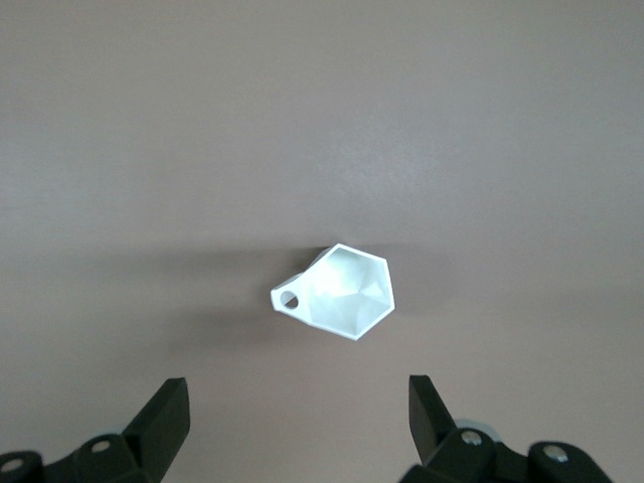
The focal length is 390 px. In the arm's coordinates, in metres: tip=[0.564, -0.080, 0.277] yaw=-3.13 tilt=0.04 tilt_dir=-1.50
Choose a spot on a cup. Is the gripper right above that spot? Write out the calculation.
Cup: at (343, 290)
Spot straight below the gripper: (312, 286)
Error right in the image ≈ 0.032 m
Error up in the image ≈ -0.011 m
Image right, in the arm's axes = (cos(yaw), sin(yaw)) = (cos(-3.13), sin(-3.13)) = (-1.000, -0.012)
Image up, in the arm's axes = (-sin(yaw), cos(yaw)) = (0.012, -1.000)
Move = error right × image right + error up × image up = 0.032 × (-1.000, -0.012) + (-0.011) × (0.012, -1.000) = (-0.032, 0.011) m
Goal = tip + move = (0.564, -0.080) + (-0.032, 0.011) = (0.532, -0.069) m
Length of the move = √((-0.032)² + 0.011²) = 0.034 m
Lined up (within 0.02 m)? 0.034 ≥ 0.02, so no
